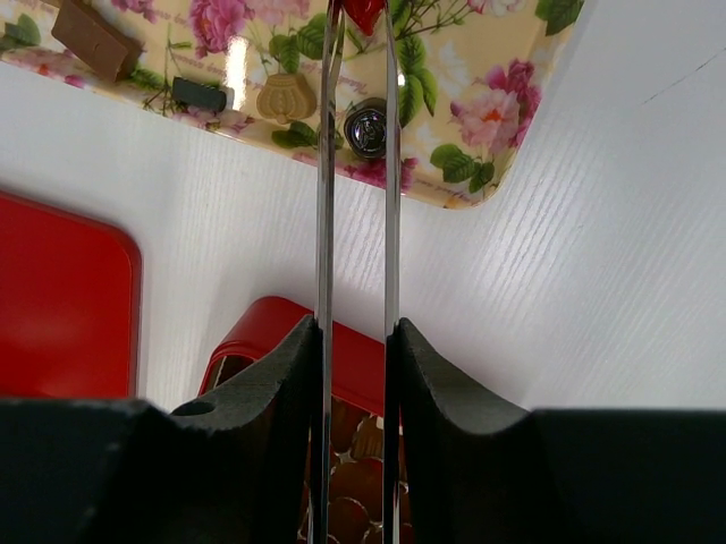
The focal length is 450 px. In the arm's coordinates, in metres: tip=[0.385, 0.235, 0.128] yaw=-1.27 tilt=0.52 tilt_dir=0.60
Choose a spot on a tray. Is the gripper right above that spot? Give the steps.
Tray: at (478, 59)
Where the gripper would land: (391, 233)
Offset right in the picture ≈ 0.038 m
Offset up in the picture ≈ 0.088 m
Picture right, in the arm's axes = (cos(yaw), sin(yaw)) = (cos(-1.27), sin(-1.27)) = (0.296, -0.955)
Picture up, in the arm's axes = (-sin(yaw), cos(yaw)) = (0.955, 0.296)
Move = offset right × picture right + offset up × picture up = 0.038 × (0.296, -0.955) + 0.088 × (0.955, 0.296) = (0.095, -0.010) m
Goal = tip + move = (0.385, 0.235) + (0.095, -0.010) = (0.480, 0.225) m
Length of the move = √(0.095² + (-0.010)²) = 0.096 m
Lined up (within 0.02 m)? 0.096 ≥ 0.02, so no
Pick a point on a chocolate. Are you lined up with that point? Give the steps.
Chocolate: at (109, 51)
Where the gripper would land: (391, 233)
Offset right in the picture ≈ -0.139 m
Offset up in the picture ≈ 0.091 m
Picture right, in the arm's axes = (cos(yaw), sin(yaw)) = (cos(-1.27), sin(-1.27)) = (0.296, -0.955)
Picture up, in the arm's axes = (-sin(yaw), cos(yaw)) = (0.955, 0.296)
Move = offset right × picture right + offset up × picture up = -0.139 × (0.296, -0.955) + 0.091 × (0.955, 0.296) = (0.046, 0.160) m
Goal = tip + move = (0.385, 0.235) + (0.046, 0.160) = (0.431, 0.395) m
Length of the move = √(0.046² + 0.160²) = 0.166 m
Lined up (within 0.02 m)? 0.166 ≥ 0.02, so no
